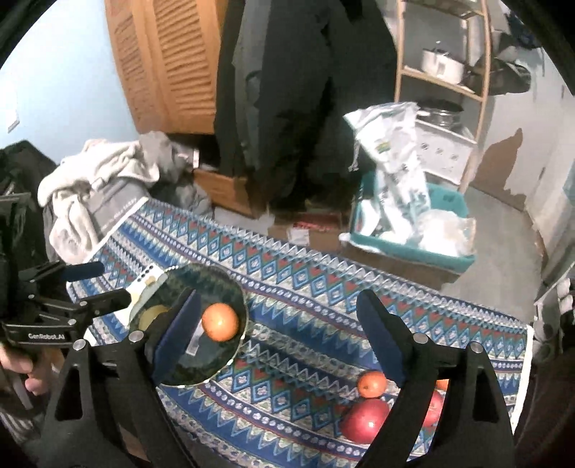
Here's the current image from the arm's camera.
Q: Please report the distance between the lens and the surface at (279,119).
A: 46.9 centimetres
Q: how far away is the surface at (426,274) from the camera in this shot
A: 47.4 centimetres
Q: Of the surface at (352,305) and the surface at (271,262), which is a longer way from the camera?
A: the surface at (271,262)
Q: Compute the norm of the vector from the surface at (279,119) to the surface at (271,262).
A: 32.3 centimetres
